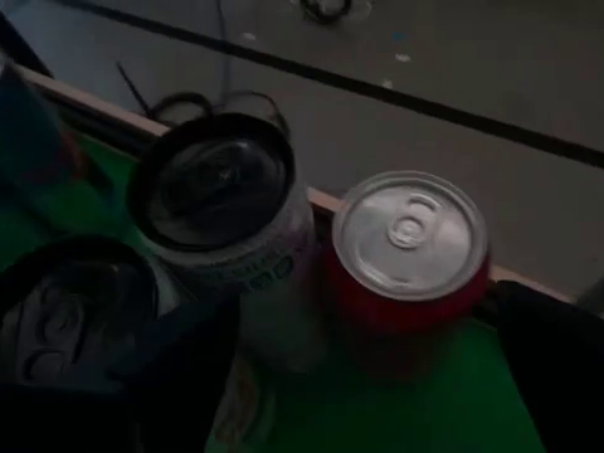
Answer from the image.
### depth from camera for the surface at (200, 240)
126 millimeters

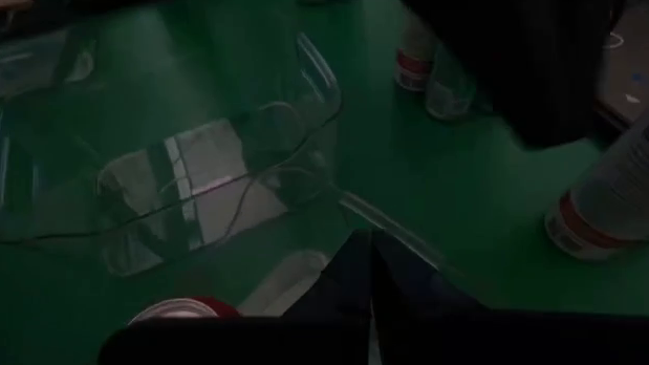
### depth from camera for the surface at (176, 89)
436 millimeters

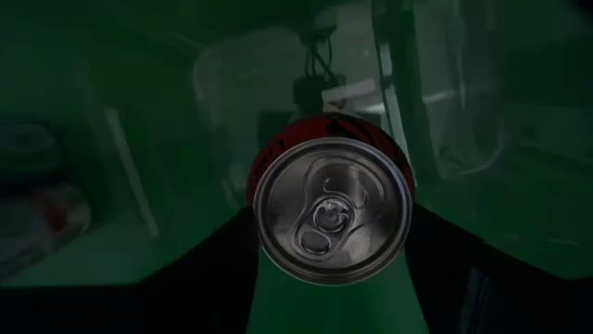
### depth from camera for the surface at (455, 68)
221 millimeters

